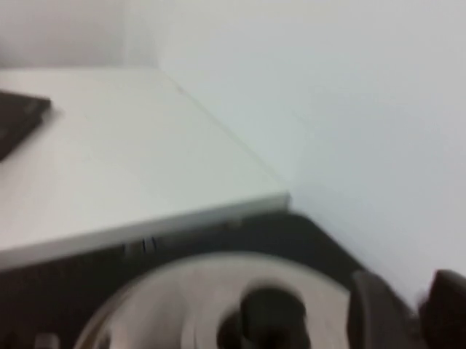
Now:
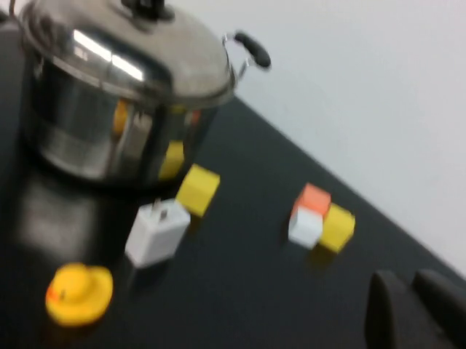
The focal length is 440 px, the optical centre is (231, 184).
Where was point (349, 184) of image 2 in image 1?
out of view
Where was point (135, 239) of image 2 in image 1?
out of view
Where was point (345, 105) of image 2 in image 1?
out of view
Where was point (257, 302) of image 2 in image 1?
out of view
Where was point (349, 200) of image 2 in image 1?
out of view
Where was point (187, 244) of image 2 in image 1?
out of view
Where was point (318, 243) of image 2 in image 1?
out of view
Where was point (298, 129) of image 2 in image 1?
out of view
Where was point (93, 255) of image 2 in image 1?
out of view
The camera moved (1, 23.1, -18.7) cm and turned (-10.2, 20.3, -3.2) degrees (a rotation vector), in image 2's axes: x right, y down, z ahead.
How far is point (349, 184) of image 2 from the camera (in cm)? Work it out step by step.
Match in image 1: out of view, so can't triangulate
Depth by eye ≈ 71.0 cm
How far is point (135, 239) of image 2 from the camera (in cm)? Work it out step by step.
Match in image 1: out of view, so can't triangulate
Depth by eye ≈ 41.1 cm
